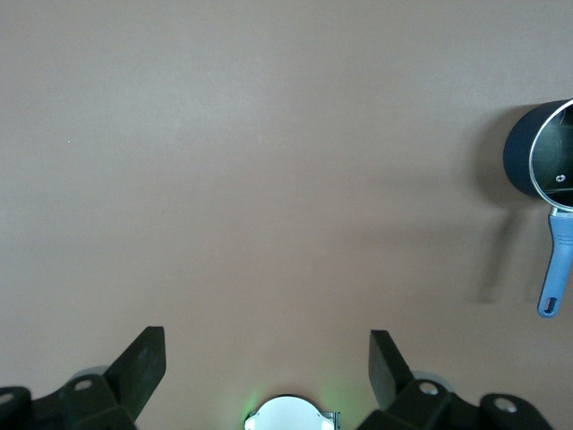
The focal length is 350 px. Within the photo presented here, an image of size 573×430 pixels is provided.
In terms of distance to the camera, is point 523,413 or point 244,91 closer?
point 523,413

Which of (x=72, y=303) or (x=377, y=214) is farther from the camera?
(x=72, y=303)

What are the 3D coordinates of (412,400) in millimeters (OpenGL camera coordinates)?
(36, -53, -100)

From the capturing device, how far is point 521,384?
2.236 feet

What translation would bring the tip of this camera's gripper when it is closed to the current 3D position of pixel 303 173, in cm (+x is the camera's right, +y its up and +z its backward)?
(3.5, 14.2, -44.7)

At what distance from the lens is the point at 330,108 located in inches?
22.99

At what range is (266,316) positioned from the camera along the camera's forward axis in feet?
2.23

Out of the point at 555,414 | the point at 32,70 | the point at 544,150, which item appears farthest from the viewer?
the point at 555,414

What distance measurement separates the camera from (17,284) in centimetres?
69.6

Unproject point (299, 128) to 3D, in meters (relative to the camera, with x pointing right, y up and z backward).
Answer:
(0.017, 0.155, -0.594)

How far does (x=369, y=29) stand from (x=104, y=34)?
44.0 centimetres

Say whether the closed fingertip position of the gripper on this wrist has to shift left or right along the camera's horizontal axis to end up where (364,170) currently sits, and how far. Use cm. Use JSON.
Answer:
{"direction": "right", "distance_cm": 14.2}

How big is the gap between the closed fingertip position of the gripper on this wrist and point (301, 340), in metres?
0.55

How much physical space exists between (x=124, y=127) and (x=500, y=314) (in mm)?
774

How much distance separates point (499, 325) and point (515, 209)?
227 mm

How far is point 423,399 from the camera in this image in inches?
3.95

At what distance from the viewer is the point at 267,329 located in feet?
2.25

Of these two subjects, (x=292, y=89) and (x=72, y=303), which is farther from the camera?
(x=72, y=303)

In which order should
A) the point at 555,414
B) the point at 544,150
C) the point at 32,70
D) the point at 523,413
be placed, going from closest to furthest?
the point at 523,413, the point at 544,150, the point at 32,70, the point at 555,414

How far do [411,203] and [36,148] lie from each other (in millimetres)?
687

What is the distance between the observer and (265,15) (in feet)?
1.83

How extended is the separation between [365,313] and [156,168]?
474 mm

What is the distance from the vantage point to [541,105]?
0.56m

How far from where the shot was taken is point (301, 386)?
71.1 cm

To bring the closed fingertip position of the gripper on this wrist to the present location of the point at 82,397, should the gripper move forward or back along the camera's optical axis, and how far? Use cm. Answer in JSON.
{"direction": "back", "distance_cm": 6.6}

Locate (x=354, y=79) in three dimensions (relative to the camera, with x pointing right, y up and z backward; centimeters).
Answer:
(10.8, 23.0, -57.1)

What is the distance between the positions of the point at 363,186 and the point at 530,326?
1.381ft
